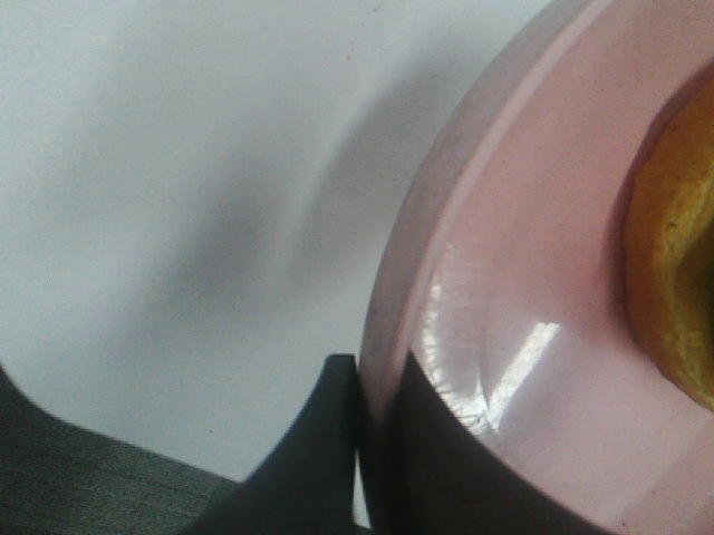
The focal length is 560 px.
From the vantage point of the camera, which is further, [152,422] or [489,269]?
[152,422]

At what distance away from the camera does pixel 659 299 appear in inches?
5.38

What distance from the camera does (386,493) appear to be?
85 millimetres

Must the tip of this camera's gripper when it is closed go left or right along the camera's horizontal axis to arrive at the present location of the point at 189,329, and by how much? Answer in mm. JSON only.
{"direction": "left", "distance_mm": 60}

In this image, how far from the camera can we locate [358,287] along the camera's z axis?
232 mm

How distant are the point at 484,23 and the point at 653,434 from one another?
17.0 cm

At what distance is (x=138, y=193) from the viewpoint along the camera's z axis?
18.2 cm

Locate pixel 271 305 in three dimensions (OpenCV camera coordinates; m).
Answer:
(-0.033, 0.023, 0.213)

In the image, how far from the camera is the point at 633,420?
0.505 feet

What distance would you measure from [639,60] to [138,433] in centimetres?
19.0

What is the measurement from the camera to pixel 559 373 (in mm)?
143

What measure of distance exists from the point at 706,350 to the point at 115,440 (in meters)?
0.184

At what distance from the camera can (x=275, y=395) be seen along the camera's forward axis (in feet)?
0.728

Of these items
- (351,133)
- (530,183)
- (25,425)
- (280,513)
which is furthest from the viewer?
(351,133)

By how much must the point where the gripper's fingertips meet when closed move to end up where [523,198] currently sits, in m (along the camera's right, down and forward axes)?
(0.037, -0.042, 0.004)

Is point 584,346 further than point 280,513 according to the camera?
Yes

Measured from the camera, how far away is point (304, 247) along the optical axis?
21.5 centimetres

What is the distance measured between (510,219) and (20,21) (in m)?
0.145

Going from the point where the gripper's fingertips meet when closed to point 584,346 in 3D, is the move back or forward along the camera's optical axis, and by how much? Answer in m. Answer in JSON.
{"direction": "forward", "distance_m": 0.024}

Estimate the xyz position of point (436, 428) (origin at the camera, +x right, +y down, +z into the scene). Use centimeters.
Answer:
(1.2, 2.9, 8.8)

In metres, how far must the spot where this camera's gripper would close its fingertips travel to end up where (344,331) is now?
0.112

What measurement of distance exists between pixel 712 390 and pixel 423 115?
0.464 feet

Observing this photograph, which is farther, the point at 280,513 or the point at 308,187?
the point at 308,187

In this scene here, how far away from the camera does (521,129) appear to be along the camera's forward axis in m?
0.116

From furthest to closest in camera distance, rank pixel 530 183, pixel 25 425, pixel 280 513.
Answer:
1. pixel 25 425
2. pixel 530 183
3. pixel 280 513

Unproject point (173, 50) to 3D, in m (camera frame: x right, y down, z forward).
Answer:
(-0.058, -0.062, 0.178)

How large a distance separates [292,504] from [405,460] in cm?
2.0
